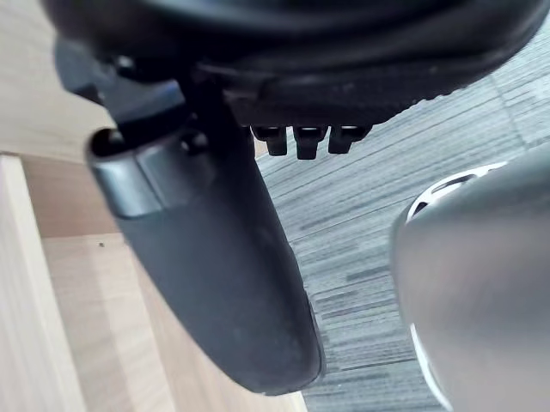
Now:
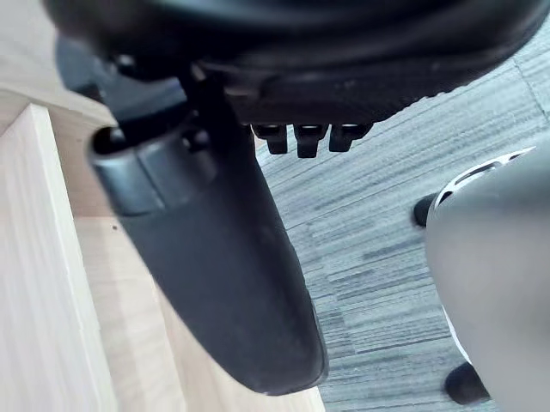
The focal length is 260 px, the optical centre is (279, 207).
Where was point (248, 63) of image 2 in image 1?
on the gripper
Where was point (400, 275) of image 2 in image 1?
[382, 296]
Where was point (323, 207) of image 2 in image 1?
[308, 227]
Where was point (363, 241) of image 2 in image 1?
[347, 263]
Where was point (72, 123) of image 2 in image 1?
[49, 168]
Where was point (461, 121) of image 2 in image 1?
[442, 148]
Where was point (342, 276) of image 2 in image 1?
[327, 296]
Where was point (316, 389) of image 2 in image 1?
[303, 400]
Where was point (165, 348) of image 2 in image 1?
[154, 364]
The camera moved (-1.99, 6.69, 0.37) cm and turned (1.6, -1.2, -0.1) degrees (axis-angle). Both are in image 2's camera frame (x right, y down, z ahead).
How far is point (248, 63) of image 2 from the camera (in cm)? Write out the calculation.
Same point in image 1: it moves with the camera, so can't triangulate
Depth ≈ 4.5 cm
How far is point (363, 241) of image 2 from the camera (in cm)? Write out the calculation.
Same point in image 1: (347, 263)
Lens distortion: small
Without the rotation = (347, 263) rotated by (-1.6, 1.2, 0.1) degrees = (353, 271)
Shift in y = 271 − 241 = 30 px
Pixels from centre = 271 − 207 = 64 px
Depth = (focal length × move down − pixels from centre × move ahead) ÷ shift = (260 × 6.69 − 64 × 0.37) ÷ 30 = (1739.4 − 23.68) ÷ 30 = 1715.72 ÷ 30 = 57.2 cm
